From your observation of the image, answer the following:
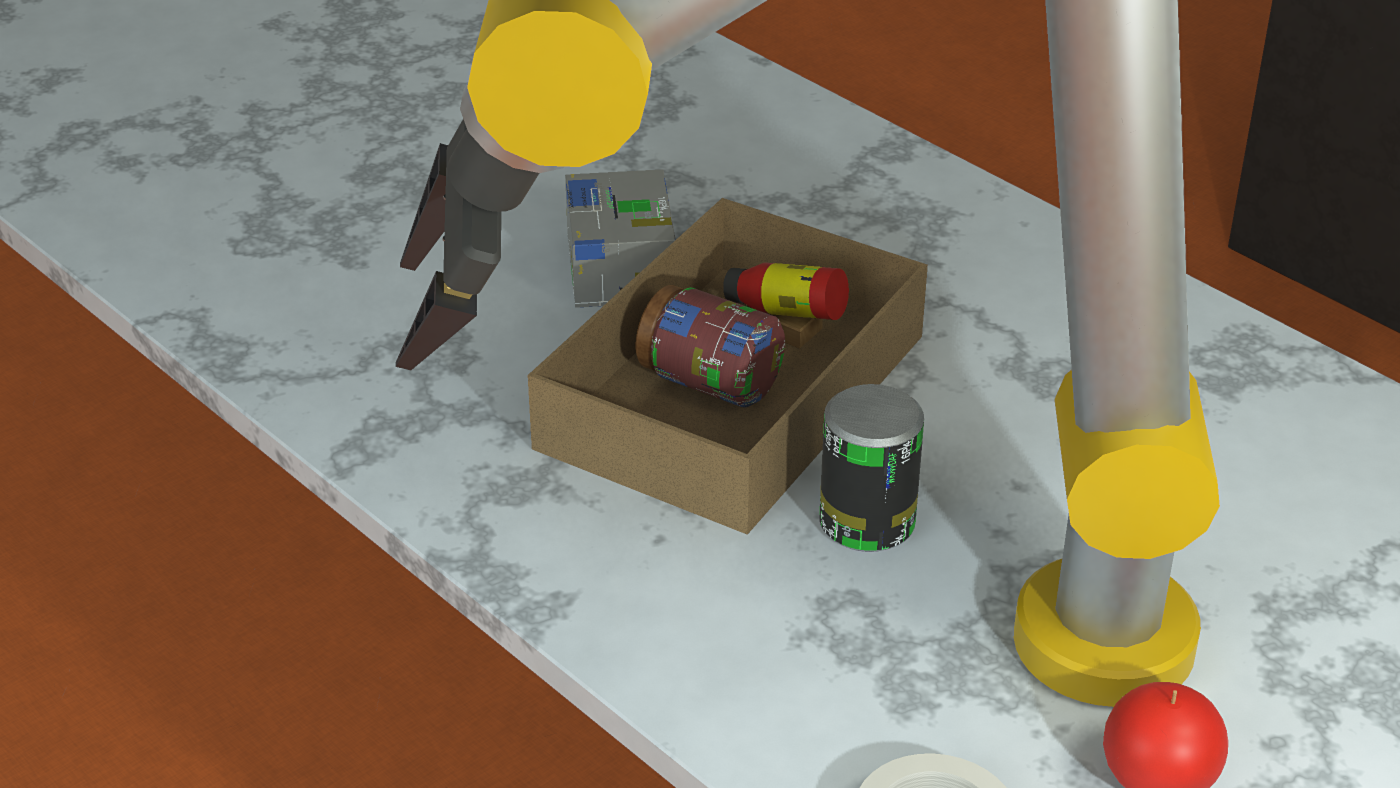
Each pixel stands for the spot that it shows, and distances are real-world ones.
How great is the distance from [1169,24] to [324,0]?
1316 millimetres

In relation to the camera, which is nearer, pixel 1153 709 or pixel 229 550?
pixel 1153 709

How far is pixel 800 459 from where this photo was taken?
5.683 ft

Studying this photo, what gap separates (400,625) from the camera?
2.63 m

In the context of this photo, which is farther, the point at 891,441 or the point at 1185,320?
the point at 891,441

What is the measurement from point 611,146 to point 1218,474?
0.72m

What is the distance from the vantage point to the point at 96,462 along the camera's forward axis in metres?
2.87

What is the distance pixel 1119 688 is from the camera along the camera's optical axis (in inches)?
60.10

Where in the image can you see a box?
(614, 230)

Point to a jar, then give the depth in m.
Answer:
(710, 344), 1.766 m

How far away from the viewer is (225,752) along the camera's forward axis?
2.47 meters

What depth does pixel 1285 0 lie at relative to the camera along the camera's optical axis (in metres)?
3.00

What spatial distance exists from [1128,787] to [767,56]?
2.43 metres

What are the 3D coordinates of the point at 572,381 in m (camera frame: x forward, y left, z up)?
(1.781, 0.103, 0.010)

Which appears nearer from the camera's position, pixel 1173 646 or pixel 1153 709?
pixel 1153 709

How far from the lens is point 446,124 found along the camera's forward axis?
2167mm

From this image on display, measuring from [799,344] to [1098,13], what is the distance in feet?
2.17

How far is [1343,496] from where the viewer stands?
1724 millimetres

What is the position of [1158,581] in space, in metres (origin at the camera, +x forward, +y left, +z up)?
(1.511, -0.315, -0.129)
